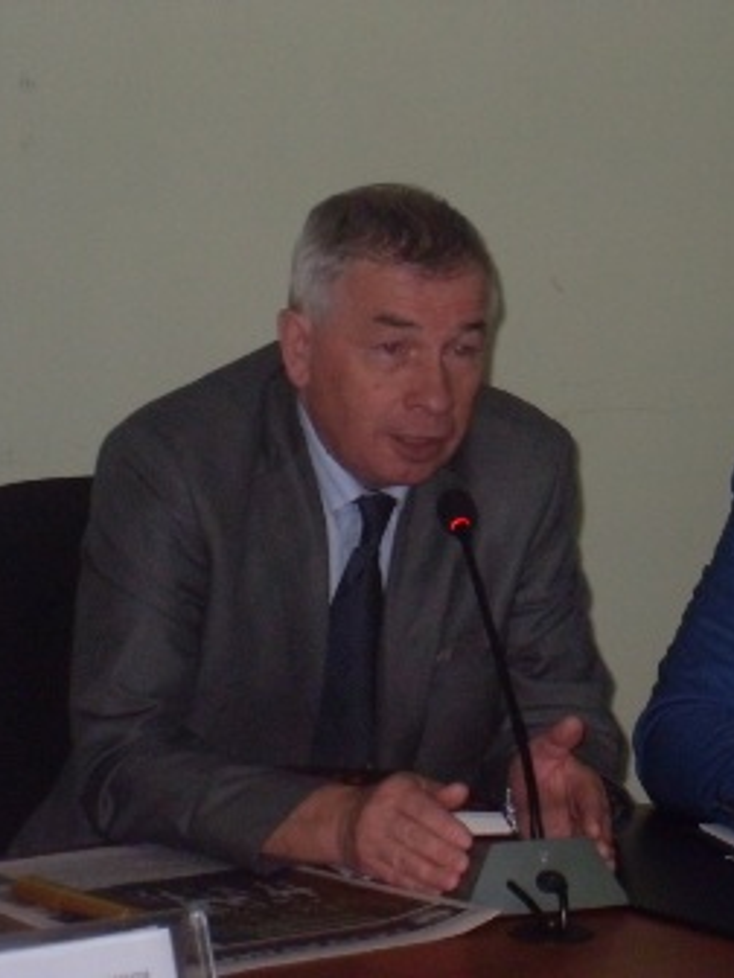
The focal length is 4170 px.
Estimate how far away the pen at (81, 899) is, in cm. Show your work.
Opposite edges: (13, 880), (131, 917)
Real span across the line of sight: about 9.3 cm
Apparent span = sqrt((131 - 13)^2 + (917 - 880)^2) = 124 px
Depth = focal length * real span / apparent span = 4170 * 9.3 / 124 = 312.8 cm
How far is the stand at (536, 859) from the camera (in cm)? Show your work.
Opposite edges: (443, 491), (602, 908)
Real span across the line of sight: about 34.4 cm
Apparent span = sqrt((602 - 443)^2 + (908 - 491)^2) = 446 px
Depth = focal length * real span / apparent span = 4170 * 34.4 / 446 = 321.6 cm
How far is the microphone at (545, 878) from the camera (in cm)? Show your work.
Opposite edges: (443, 491), (565, 942)
Real span across the line of sight: about 36.1 cm
Apparent span = sqrt((565 - 443)^2 + (942 - 491)^2) = 467 px
Depth = focal length * real span / apparent span = 4170 * 36.1 / 467 = 322.3 cm
